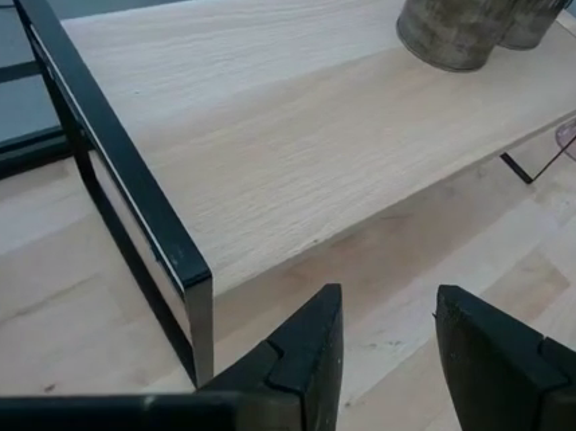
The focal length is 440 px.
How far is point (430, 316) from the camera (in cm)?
37.5
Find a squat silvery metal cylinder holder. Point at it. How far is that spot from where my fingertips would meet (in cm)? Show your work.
Where the fingertips would meet: pixel (386, 298), depth ≈ 11.0 cm
Squat silvery metal cylinder holder: pixel (459, 7), depth ≈ 28.1 cm
Forward = object depth - fingertip depth = 28.1 - 11.0 = 17.1 cm
Right of the fingertips ≈ 6.4 cm
Down from the fingertips ≈ -15.9 cm
Total distance = √(forward² + right² + down²) = √(17.1² + 6.4² + (-15.9)²) = 24.2 cm
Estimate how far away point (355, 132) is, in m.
0.262
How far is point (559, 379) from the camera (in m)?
0.061
